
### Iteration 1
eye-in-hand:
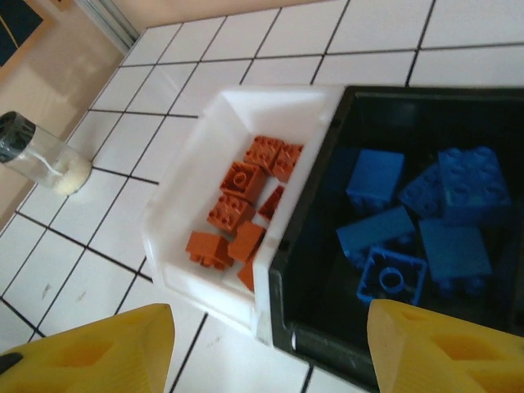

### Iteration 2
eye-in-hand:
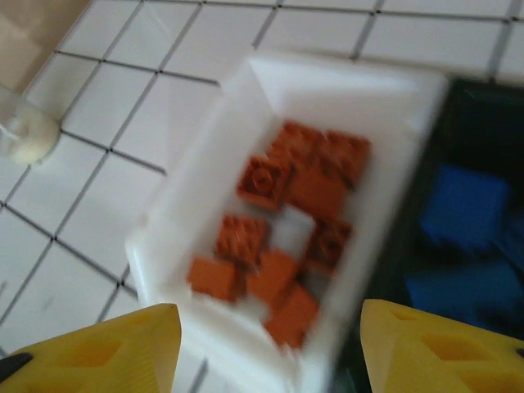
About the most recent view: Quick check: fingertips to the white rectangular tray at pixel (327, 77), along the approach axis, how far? 12.3 centimetres
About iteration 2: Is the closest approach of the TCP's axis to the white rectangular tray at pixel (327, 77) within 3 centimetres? No
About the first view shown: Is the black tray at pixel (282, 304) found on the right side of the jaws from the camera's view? Yes
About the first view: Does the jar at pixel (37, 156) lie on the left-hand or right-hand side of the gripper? Left
